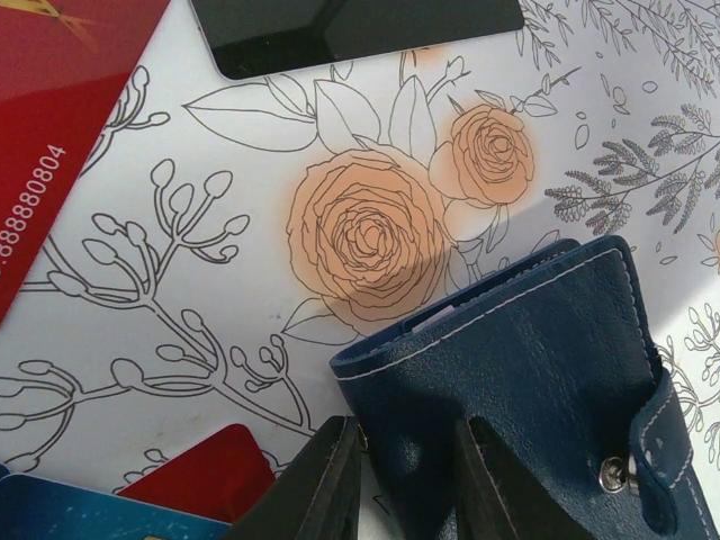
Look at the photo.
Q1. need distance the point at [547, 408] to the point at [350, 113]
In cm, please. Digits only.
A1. 7.8

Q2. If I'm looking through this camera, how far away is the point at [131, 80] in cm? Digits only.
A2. 9.0

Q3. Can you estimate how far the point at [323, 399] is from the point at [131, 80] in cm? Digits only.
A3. 7.0

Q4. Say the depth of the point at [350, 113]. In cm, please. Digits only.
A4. 10.7

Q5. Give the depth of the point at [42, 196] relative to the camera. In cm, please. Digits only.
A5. 8.4

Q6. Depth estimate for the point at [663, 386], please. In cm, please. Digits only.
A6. 11.2

